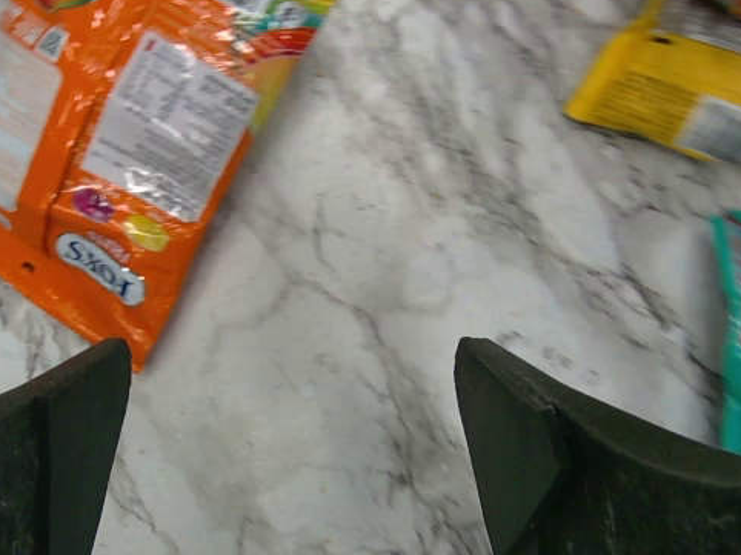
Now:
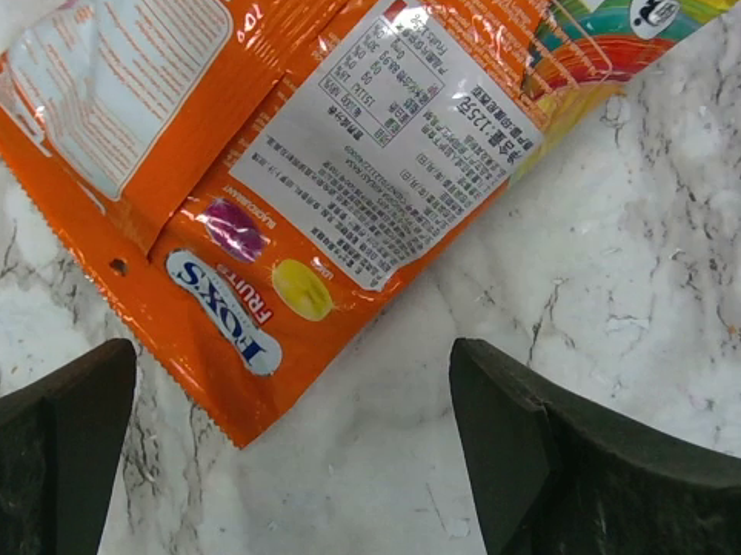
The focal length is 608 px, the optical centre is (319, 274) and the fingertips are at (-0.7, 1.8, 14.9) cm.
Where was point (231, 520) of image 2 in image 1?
[146, 441]
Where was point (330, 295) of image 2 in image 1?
[165, 231]
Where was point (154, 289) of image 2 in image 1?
[54, 275]
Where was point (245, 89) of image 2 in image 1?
[76, 111]
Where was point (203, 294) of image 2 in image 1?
[86, 263]
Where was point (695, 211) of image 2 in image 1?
[385, 129]
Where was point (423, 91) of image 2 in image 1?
[178, 84]
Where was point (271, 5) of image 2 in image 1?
[80, 57]
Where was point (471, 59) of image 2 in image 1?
[200, 61]
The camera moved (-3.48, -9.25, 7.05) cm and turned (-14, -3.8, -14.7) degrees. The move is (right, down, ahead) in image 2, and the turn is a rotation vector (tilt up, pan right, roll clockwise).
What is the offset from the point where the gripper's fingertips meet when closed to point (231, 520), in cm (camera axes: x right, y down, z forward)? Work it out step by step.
Match in image 1: (146, 441)
Lens distortion: small
Corrected for the turn = (146, 441) rotated by (14, 3.8, 14.7) degrees = (176, 247)
Shift in y = 247 - 520 = -273 px
Pixels from centre = 247 - 274 = -27 px
Depth = (focal length * move down - pixels from centre * move ahead) / shift = (608 * (-9.25) - (-27) * 7.05) / (-273) = (-5624 - (-190.35)) / (-273) = -5433.65 / (-273) = 19.9 cm
Right of the camera = (x - centre x) * depth / focal length = (231 - 319) * 19.9 / 608 = -2.9 cm
Down from the camera = (y - centre y) * depth / focal length = (520 - 274) * 19.9 / 608 = 8.1 cm
Offset = (right, down, depth) - fingertips = (-2.9, 8.1, 19.9) - (-0.7, 1.8, 14.9) = (-2.2, 6.3, 5.0) cm
Is that point where the fingertips would close? no
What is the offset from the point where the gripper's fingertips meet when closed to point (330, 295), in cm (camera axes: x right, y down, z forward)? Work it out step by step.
Match in image 1: (165, 231)
Lens distortion: small
Corrected for the turn = (165, 231) rotated by (14, 3.8, 14.7) degrees = (236, 44)
Shift in y = 44 - 295 = -251 px
Pixels from centre = 44 - 274 = -230 px
Depth = (focal length * move down - pixels from centre * move ahead) / shift = (608 * (-9.25) - (-230) * 7.05) / (-251) = (-5624 - (-1621.5)) / (-251) = -4002.5 / (-251) = 15.9 cm
Right of the camera = (x - centre x) * depth / focal length = (330 - 319) * 15.9 / 608 = 0.3 cm
Down from the camera = (y - centre y) * depth / focal length = (295 - 274) * 15.9 / 608 = 0.5 cm
Offset = (right, down, depth) - fingertips = (0.3, 0.5, 15.9) - (-0.7, 1.8, 14.9) = (1.0, -1.3, 1.0) cm
Is that point where the fingertips would close? no
